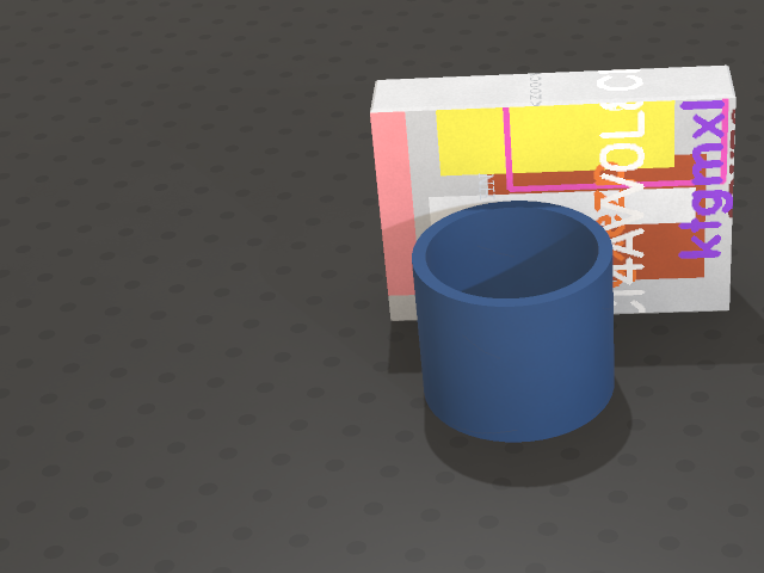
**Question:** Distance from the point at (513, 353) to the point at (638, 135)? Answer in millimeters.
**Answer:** 73

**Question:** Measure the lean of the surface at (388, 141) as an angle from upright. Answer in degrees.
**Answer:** 0

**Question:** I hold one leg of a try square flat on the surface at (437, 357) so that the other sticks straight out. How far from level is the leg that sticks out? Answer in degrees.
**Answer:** 0

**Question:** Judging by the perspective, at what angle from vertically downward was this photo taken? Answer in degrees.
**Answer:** 57

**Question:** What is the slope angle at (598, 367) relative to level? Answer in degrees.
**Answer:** 90

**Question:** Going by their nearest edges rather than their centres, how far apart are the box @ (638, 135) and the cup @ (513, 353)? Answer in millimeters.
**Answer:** 5

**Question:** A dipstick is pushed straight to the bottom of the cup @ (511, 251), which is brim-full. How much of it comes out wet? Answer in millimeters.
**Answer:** 37

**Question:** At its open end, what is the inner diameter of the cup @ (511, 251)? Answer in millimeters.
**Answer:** 45

